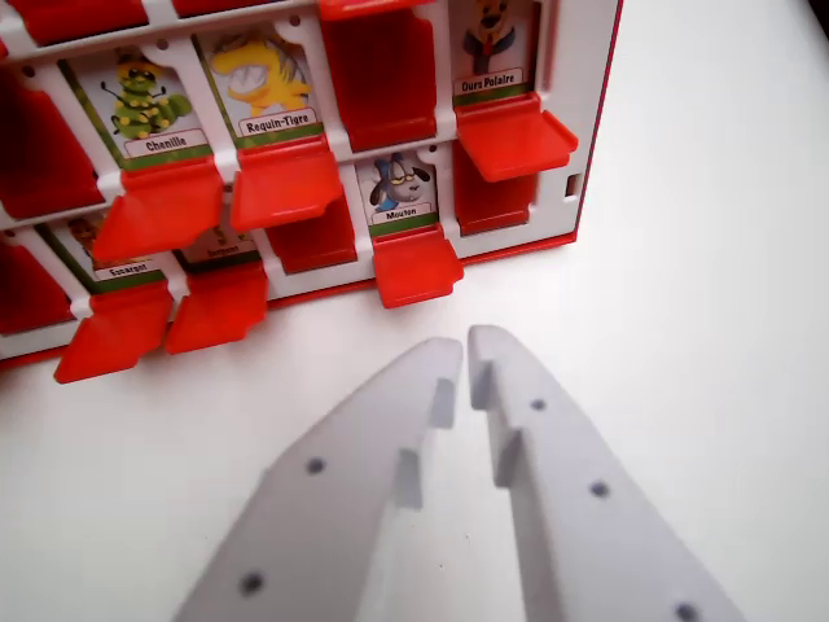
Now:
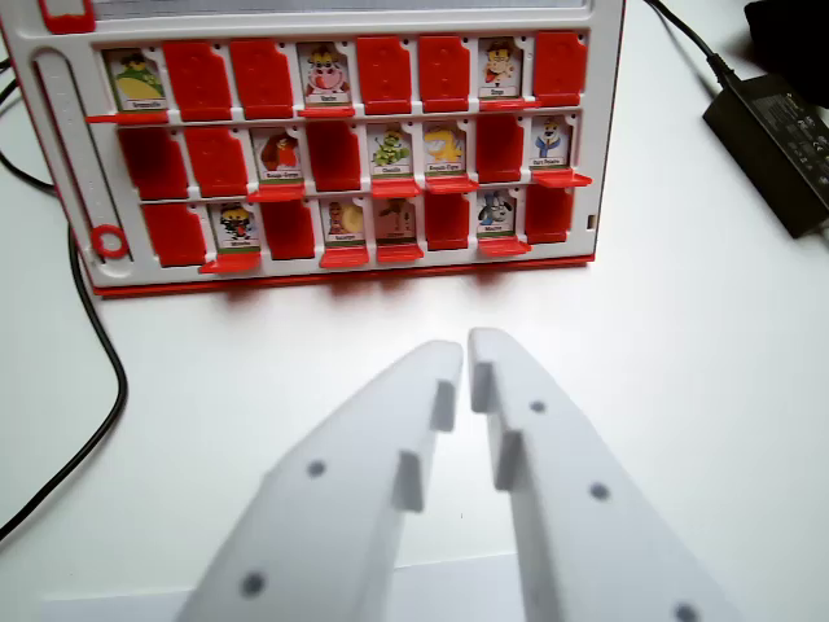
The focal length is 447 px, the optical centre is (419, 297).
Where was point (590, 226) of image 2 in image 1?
[570, 191]
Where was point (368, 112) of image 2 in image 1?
[42, 38]
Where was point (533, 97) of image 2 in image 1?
out of view
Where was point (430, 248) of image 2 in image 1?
[289, 270]
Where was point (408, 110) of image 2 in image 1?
[142, 18]
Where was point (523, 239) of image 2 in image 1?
[454, 231]
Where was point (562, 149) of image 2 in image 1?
[521, 52]
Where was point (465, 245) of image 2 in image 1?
[352, 257]
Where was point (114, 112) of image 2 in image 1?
out of view
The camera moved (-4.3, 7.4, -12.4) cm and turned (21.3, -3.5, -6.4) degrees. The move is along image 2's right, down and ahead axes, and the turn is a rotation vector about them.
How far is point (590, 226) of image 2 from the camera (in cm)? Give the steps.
In image 1: (570, 191)
Lens distortion: small
Corrected for the turn = (570, 191) rotated by (-21.3, 3.5, 6.4) degrees = (601, 378)
Disparity in y = 378 − 226 = 152 px
Pixels from centre = 378 − 297 = 81 px
Depth = (focal length × move down − pixels from centre × move ahead) / disparity = (447 × 7.4 − 81 × (-12.4)) / 152 = (3307.8 − (-1004.4)) / 152 = 4312.2 / 152 = 28.4 cm
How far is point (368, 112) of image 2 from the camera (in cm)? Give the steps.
In image 1: (42, 38)
Lens distortion: small
Corrected for the turn = (42, 38) rotated by (-21.3, 3.5, 6.4) degrees = (149, 203)
Disparity in x = 149 − 368 = -219 px
Pixels from centre = 149 − 419 = -270 px
Depth = (focal length × move right − pixels from centre × move ahead) / disparity = (447 × (-4.3) − (-270) × (-12.4)) / (-219) = (-1922.1 − 3348) / (-219) = -5270.1 / (-219) = 24.1 cm
